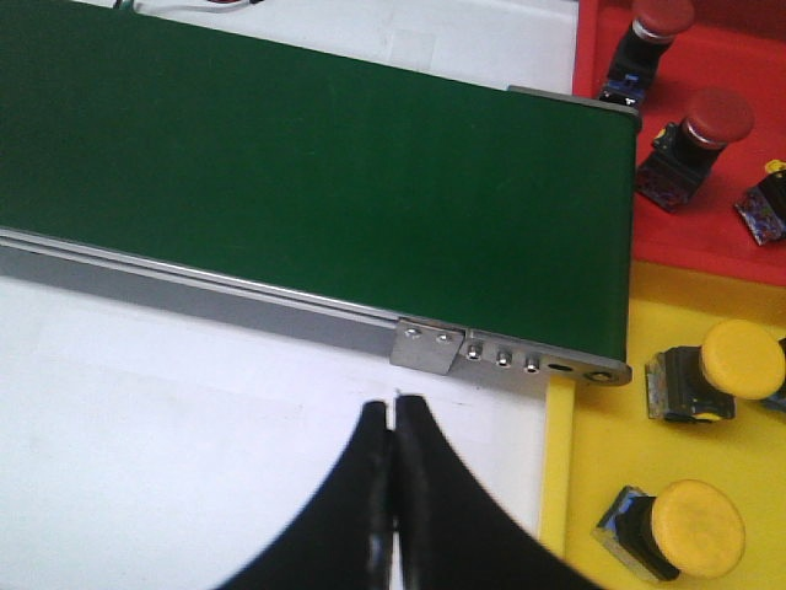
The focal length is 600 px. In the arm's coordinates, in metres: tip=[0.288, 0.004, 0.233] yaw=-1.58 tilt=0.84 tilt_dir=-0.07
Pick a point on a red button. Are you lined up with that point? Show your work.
Red button: pixel (653, 19)
Spot straight below the gripper: (379, 527)
Offset right in the picture ≈ 0.168 m
Offset up in the picture ≈ 0.287 m
Picture right, in the arm's axes = (cos(yaw), sin(yaw)) = (cos(-1.58), sin(-1.58)) = (-0.009, -1.000)
Picture up, in the arm's axes = (-sin(yaw), cos(yaw)) = (1.000, -0.009)
Move = offset right × picture right + offset up × picture up = 0.168 × (-0.009, -1.000) + 0.287 × (1.000, -0.009) = (0.285, -0.171) m
Target = tip + move = (0.288, 0.004) + (0.285, -0.171) = (0.573, -0.167) m
Length of the move = √(0.285² + (-0.171)²) = 0.332 m
Lined up (within 0.02 m)? 0.332 ≥ 0.02, so no
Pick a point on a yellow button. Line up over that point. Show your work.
Yellow button: pixel (696, 523)
Spot straight below the gripper: (379, 527)
Offset right in the picture ≈ 0.130 m
Offset up in the picture ≈ 0.001 m
Picture right, in the arm's axes = (cos(yaw), sin(yaw)) = (cos(-1.58), sin(-1.58)) = (-0.009, -1.000)
Picture up, in the arm's axes = (-sin(yaw), cos(yaw)) = (1.000, -0.009)
Move = offset right × picture right + offset up × picture up = 0.130 × (-0.009, -1.000) + 0.001 × (1.000, -0.009) = (0.000, -0.130) m
Target = tip + move = (0.288, 0.004) + (0.000, -0.130) = (0.288, -0.126) m
Length of the move = √(0.000² + (-0.130)²) = 0.130 m
Already lined up (within 0.02 m)? 0.130 ≥ 0.02, so no
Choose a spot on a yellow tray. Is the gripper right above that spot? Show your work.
Yellow tray: pixel (623, 448)
Spot straight below the gripper: (379, 527)
Offset right in the picture ≈ 0.137 m
Offset up in the picture ≈ 0.046 m
Picture right, in the arm's axes = (cos(yaw), sin(yaw)) = (cos(-1.58), sin(-1.58)) = (-0.009, -1.000)
Picture up, in the arm's axes = (-sin(yaw), cos(yaw)) = (1.000, -0.009)
Move = offset right × picture right + offset up × picture up = 0.137 × (-0.009, -1.000) + 0.046 × (1.000, -0.009) = (0.045, -0.137) m
Target = tip + move = (0.288, 0.004) + (0.045, -0.137) = (0.333, -0.133) m
Length of the move = √(0.045² + (-0.137)²) = 0.144 m
Lined up (within 0.02 m)? 0.144 ≥ 0.02, so no
